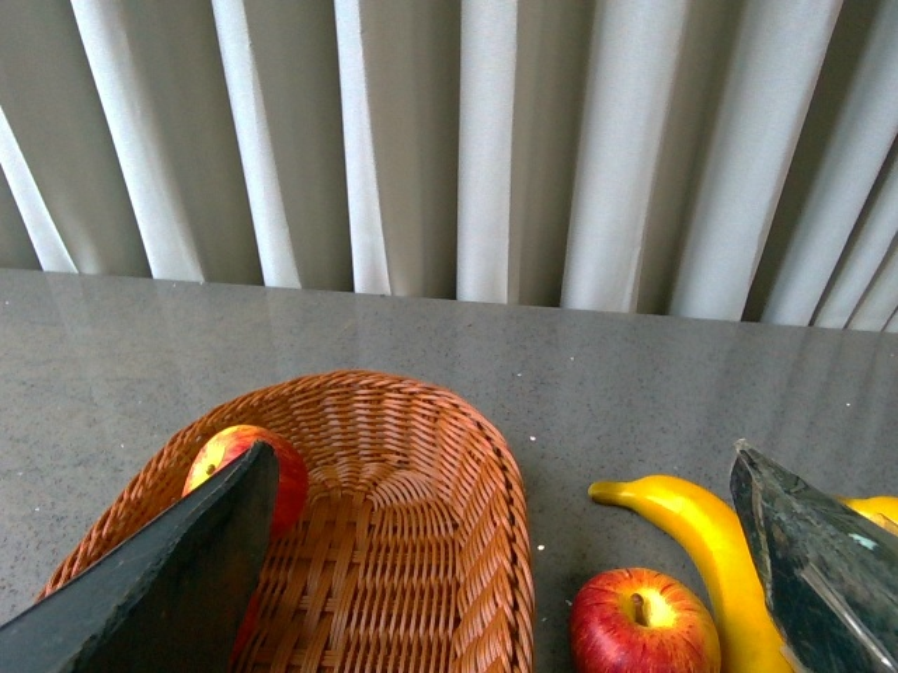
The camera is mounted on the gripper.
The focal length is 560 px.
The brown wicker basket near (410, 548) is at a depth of 0.355 m.
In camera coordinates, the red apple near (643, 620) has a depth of 0.283 m.
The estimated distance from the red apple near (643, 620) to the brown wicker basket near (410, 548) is 0.143 m.
